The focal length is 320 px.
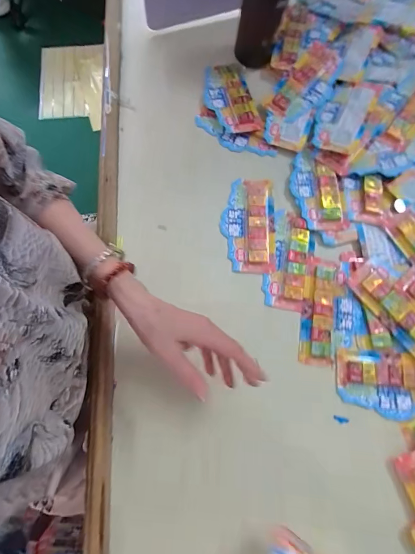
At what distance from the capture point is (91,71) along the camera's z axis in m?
1.267

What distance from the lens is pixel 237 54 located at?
0.526m

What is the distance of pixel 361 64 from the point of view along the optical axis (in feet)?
1.638

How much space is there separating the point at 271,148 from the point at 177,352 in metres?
0.351

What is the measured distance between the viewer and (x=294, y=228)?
472mm

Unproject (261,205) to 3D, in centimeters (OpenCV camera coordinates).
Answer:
(8.0, -10.9, 47.3)

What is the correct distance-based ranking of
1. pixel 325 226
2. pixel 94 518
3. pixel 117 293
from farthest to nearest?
1. pixel 325 226
2. pixel 94 518
3. pixel 117 293

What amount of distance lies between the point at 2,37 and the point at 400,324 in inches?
71.69

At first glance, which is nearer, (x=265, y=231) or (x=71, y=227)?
(x=71, y=227)

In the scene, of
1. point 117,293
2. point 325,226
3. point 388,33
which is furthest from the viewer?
point 388,33

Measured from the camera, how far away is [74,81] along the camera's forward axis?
50.38 inches

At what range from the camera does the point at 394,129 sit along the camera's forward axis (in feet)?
1.580

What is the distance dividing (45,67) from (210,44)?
1.140 metres

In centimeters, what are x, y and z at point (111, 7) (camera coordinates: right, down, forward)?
(-18.5, -52.2, 56.5)

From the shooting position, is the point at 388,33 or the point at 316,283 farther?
the point at 388,33

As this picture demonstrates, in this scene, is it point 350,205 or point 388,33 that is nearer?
point 350,205

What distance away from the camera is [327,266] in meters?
0.464

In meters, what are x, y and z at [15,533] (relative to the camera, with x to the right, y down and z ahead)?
(-0.167, 0.220, 0.304)

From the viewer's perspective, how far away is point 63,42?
1.254 meters

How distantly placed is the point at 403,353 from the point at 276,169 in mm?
310

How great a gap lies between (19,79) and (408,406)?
1.804 meters

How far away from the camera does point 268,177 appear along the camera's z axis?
490 mm

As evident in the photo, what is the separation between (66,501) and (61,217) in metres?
0.403
